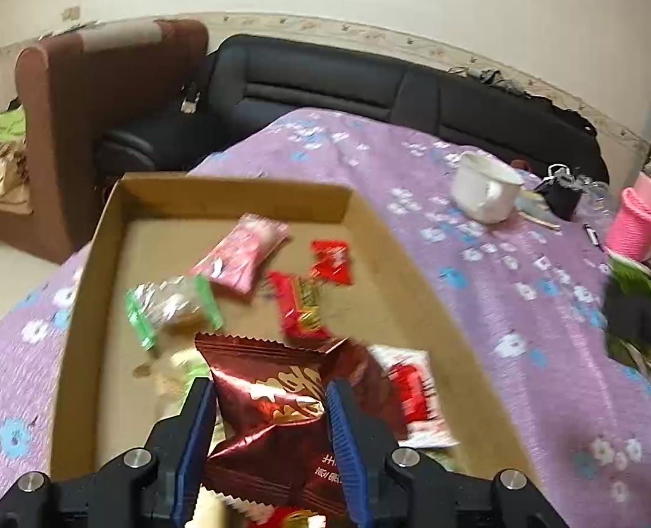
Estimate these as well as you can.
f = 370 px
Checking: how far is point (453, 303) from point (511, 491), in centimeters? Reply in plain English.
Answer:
It's about 23.0cm.
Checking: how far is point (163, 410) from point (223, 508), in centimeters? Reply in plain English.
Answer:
It's about 6.2cm.
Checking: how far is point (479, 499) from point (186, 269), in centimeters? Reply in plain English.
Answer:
It's about 23.0cm.
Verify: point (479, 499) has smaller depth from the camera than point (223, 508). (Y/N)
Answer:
Y.
